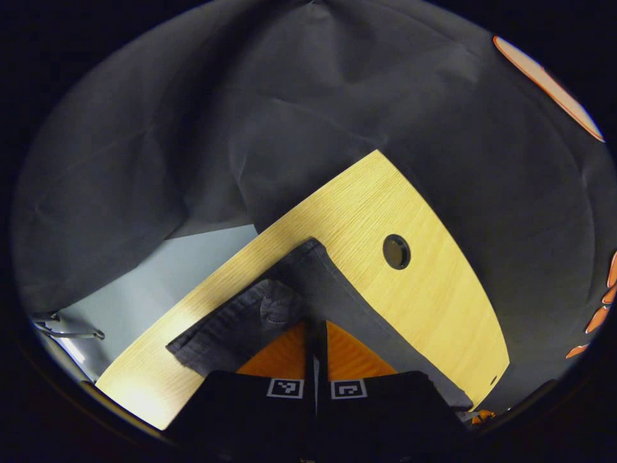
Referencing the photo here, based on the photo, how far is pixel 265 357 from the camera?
0.091 m

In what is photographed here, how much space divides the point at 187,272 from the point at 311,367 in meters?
1.019

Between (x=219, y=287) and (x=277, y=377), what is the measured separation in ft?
0.426

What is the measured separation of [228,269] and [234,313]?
0.049 metres

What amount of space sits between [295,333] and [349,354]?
0.141 feet

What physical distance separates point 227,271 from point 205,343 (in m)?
0.084

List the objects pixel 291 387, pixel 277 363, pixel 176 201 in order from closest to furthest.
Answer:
pixel 291 387 → pixel 277 363 → pixel 176 201

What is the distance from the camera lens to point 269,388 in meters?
0.059

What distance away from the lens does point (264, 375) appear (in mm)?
74

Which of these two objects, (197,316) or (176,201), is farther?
(176,201)

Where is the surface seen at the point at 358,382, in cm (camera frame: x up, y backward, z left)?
(-7.1, -6.1, -2.0)

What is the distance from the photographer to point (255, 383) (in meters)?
0.061

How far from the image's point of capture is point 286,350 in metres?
0.101

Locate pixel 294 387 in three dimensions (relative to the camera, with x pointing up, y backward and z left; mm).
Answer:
(-72, -61, 7)

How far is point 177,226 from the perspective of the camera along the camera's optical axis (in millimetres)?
752

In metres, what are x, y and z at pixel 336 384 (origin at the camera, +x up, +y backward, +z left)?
(-0.073, -0.063, -0.011)

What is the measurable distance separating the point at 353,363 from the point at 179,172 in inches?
23.38

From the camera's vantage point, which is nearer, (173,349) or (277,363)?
(277,363)

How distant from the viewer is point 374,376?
0.070m

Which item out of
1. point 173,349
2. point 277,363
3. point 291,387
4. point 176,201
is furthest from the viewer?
point 176,201

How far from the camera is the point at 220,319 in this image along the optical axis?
157 mm

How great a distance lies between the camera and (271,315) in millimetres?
169
